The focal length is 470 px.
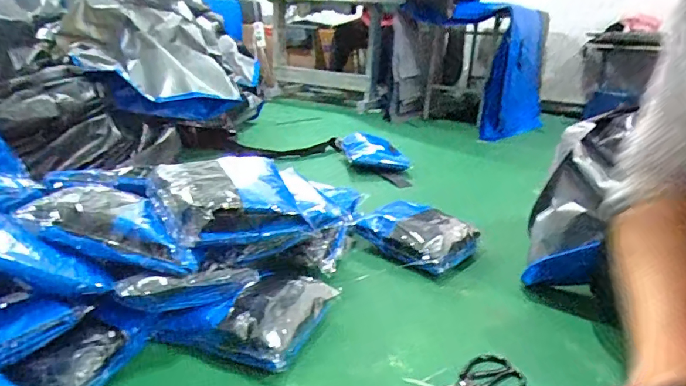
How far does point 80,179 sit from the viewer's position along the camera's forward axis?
114.4 cm

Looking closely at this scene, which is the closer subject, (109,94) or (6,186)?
(6,186)

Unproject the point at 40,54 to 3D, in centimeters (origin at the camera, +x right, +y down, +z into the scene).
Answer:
(-88.2, -40.4, 135.8)

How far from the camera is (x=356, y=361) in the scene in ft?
2.870

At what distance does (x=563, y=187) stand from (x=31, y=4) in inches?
103.05

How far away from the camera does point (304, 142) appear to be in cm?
294.5

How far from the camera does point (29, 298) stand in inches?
29.45

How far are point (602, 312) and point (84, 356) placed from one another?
1069 mm

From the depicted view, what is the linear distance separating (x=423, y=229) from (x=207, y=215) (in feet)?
2.090

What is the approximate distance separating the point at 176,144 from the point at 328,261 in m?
0.987

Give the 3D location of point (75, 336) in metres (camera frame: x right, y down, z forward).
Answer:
(-0.448, 0.241, 0.783)

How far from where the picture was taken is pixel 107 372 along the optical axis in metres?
0.770

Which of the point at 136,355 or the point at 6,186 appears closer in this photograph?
the point at 6,186

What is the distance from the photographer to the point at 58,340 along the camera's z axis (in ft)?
2.479

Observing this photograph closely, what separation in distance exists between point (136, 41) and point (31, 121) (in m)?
0.555

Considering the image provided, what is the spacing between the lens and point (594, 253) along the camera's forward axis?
105.3 centimetres

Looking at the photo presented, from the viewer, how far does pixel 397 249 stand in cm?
123.5

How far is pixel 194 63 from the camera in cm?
185.3

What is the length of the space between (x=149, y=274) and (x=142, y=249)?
4.7cm

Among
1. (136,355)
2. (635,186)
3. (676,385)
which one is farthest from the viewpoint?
(136,355)

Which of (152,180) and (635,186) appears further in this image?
(152,180)

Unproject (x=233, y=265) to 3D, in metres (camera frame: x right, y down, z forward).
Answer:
(-0.224, 0.148, 0.957)

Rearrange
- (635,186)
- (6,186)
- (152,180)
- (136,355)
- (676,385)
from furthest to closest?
1. (152,180)
2. (136,355)
3. (6,186)
4. (635,186)
5. (676,385)
